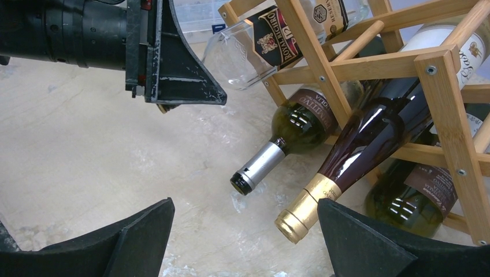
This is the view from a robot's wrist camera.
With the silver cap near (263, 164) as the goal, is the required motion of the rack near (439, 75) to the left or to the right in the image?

left

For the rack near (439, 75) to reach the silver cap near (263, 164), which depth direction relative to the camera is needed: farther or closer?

farther

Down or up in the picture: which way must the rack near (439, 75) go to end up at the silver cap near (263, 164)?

down

